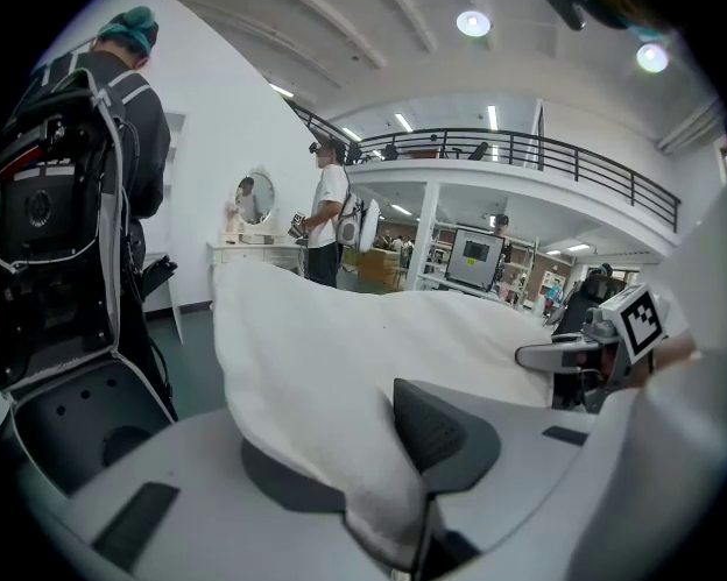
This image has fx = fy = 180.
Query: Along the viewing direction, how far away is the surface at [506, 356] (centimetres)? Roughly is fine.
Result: 16
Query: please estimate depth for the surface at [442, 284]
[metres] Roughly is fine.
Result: 1.42
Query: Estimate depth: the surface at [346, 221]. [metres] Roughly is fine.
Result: 1.18
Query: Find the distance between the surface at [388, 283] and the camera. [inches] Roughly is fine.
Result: 159
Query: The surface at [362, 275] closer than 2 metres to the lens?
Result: No.
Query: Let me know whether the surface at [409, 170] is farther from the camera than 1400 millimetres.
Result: Yes.
